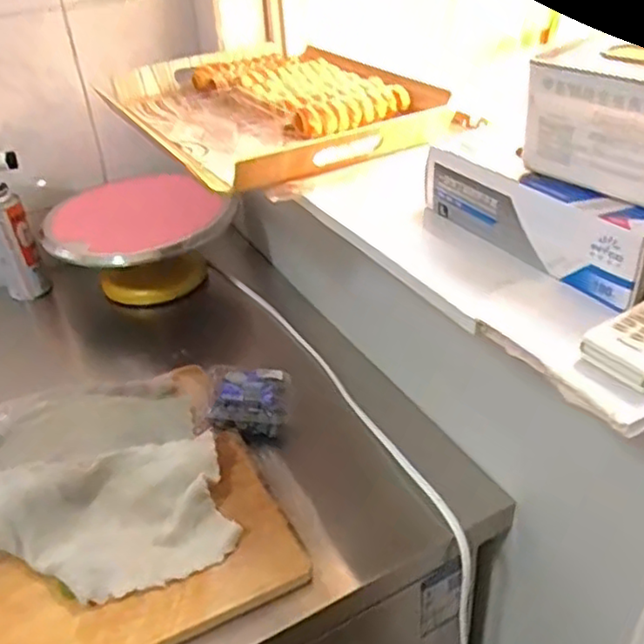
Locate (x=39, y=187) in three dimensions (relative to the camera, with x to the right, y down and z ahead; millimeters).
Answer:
(-438, -209, 1040)

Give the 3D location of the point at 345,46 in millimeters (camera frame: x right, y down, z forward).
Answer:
(37, -443, 1078)

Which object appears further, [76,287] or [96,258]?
[76,287]

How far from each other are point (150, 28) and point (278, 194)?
596 millimetres

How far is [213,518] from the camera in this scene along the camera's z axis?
0.66 meters

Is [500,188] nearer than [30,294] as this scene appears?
Yes

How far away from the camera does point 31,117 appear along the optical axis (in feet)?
3.31

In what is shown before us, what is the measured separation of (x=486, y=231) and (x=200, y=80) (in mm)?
532

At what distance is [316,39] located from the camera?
41.45 inches

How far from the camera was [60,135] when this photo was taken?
1.04 meters

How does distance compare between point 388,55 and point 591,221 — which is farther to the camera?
point 388,55

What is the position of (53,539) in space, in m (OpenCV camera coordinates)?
(-0.254, 0.206, 0.634)

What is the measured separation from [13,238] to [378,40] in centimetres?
65.6

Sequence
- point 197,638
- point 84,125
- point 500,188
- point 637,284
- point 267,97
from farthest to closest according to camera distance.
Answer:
point 84,125 → point 267,97 → point 197,638 → point 500,188 → point 637,284

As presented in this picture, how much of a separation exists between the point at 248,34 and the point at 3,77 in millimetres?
361

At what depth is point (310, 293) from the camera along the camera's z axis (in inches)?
40.55

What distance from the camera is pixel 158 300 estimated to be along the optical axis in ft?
3.52

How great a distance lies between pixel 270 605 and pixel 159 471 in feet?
0.57

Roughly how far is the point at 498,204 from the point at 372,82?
366 millimetres

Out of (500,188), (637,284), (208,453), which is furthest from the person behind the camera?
(208,453)

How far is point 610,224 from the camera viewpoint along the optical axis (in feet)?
1.43

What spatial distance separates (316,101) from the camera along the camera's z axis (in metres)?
0.77

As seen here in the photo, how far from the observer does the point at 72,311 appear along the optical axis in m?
1.09
